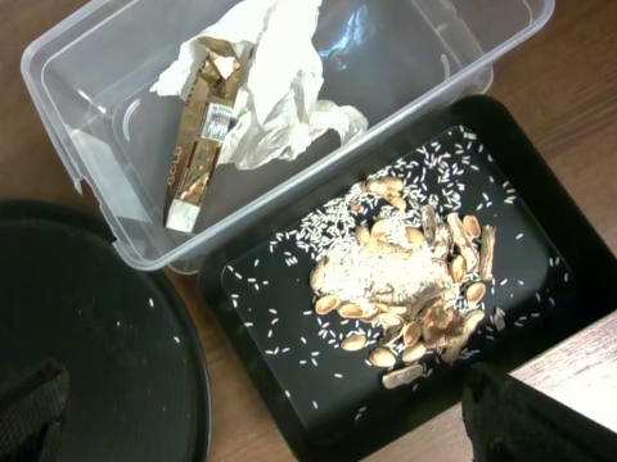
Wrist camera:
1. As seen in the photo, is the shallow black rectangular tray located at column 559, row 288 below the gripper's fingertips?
No.
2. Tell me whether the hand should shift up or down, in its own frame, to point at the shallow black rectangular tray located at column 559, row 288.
Down.
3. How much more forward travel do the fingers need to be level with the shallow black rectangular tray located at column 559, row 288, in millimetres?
Approximately 209 millimetres.
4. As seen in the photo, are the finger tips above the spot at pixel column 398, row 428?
Yes.
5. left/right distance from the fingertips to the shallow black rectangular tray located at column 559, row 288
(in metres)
0.233 metres to the right.
